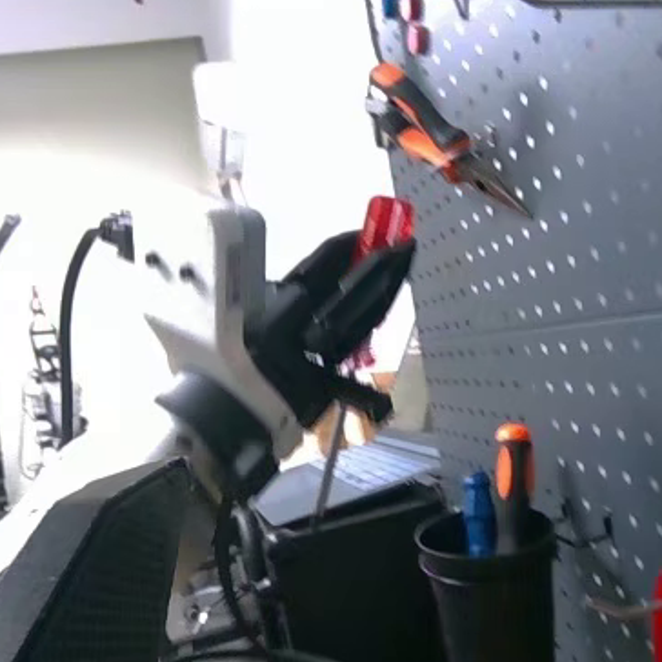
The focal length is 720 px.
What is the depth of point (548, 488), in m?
0.466
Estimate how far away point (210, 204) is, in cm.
22.6
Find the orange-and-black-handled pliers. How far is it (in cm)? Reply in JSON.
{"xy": [411, 120], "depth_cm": 47.3}
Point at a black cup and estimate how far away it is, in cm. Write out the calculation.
Pixel: (493, 599)
Edge pixels: (441, 623), (552, 618)
Size in pixels = sqrt((552 - 441)^2 + (623 - 618)^2) = 111 px
Actual size ≈ 6.2 cm
Depth = focal length * actual size / size in pixels = 720 * 6.2 / 111 = 40.2 cm
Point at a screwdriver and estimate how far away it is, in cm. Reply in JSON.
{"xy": [517, 461], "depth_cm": 41.9}
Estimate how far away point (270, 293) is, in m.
0.293
